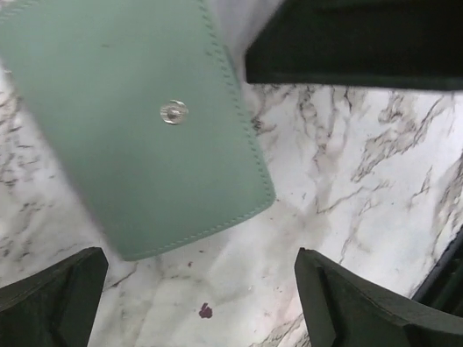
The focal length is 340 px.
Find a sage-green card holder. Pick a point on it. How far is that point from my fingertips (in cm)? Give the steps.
Where the fingertips would meet: pixel (199, 258), depth ≈ 14.9 cm
Sage-green card holder: pixel (127, 85), depth ≈ 12.7 cm
Forward = object depth - fingertip depth = 12.7 - 14.9 = -2.2 cm
Right of the fingertips ≈ -2.6 cm
Down from the fingertips ≈ -6.7 cm
Total distance = sqrt(forward^2 + right^2 + down^2) = sqrt((-2.2)^2 + (-2.6)^2 + (-6.7)^2) = 7.5 cm
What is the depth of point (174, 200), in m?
0.147
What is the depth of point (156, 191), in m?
0.144
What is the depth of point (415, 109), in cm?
22.7
